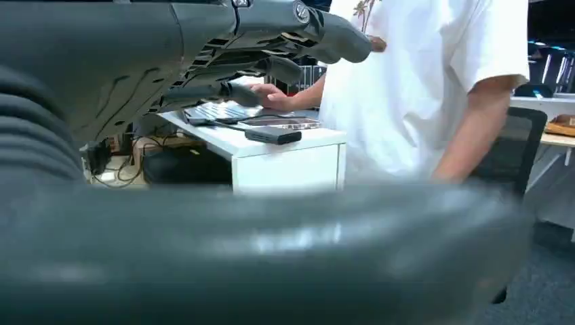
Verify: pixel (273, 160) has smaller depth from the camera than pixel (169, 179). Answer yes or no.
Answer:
yes
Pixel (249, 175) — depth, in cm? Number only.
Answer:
38.0
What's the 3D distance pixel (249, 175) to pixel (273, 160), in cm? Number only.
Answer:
3.8
